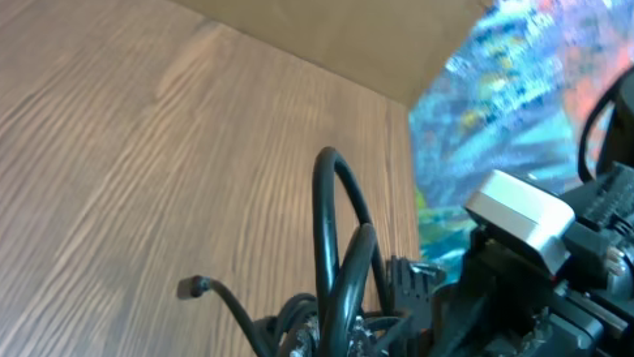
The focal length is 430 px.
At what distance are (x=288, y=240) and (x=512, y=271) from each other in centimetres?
34.8

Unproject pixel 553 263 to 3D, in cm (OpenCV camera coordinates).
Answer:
(10.4, 3.7, 17.9)

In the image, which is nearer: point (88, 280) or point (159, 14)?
point (88, 280)

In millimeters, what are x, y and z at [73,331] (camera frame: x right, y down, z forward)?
(-217, 137, 380)

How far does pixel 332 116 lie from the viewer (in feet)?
2.440

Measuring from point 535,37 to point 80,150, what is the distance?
2.434 ft

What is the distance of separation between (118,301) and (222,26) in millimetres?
542

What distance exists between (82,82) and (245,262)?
0.325 m

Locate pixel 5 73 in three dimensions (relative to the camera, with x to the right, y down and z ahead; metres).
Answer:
(-0.375, -0.126, 0.533)

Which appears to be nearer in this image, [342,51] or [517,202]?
[517,202]

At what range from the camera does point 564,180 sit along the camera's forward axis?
3.158 feet

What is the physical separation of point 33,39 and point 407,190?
57.6 centimetres

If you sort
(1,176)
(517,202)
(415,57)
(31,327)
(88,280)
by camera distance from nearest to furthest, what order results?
(517,202) < (31,327) < (88,280) < (1,176) < (415,57)

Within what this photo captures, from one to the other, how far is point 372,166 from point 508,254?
1.569ft

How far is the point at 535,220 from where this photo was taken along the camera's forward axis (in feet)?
0.572

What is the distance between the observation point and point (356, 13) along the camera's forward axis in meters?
0.750

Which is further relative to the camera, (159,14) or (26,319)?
(159,14)

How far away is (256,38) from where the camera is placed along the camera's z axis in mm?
803

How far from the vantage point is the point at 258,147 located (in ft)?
2.043

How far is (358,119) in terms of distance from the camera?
0.771 m

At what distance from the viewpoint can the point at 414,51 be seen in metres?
0.786

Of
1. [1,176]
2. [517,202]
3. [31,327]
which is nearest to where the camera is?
[517,202]

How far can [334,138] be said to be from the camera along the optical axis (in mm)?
707
